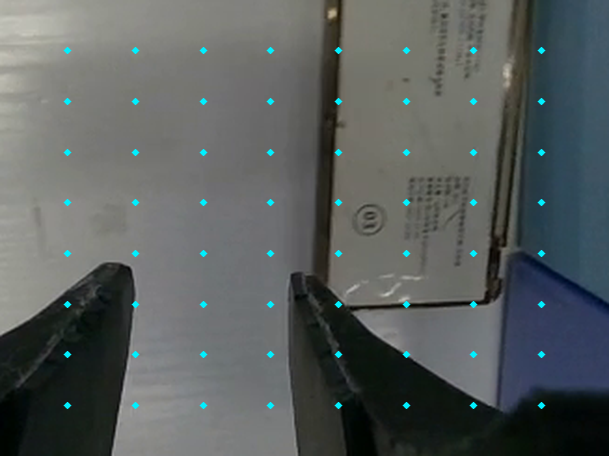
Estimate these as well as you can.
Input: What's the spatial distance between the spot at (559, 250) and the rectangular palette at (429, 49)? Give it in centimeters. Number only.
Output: 6.8
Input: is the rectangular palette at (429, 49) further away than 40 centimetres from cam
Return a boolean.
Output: False
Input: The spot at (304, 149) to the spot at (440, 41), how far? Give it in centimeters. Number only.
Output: 4.4
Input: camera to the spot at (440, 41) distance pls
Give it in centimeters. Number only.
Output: 18.5
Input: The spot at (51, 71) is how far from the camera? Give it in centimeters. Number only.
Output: 17.4
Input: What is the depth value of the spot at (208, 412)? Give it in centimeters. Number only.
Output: 21.0
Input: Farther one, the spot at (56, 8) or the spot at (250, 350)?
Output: spot at (250, 350)
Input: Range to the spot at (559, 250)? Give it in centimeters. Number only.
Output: 20.9
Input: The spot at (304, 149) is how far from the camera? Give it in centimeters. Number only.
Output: 19.5
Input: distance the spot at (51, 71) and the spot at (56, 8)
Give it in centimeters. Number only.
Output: 1.5
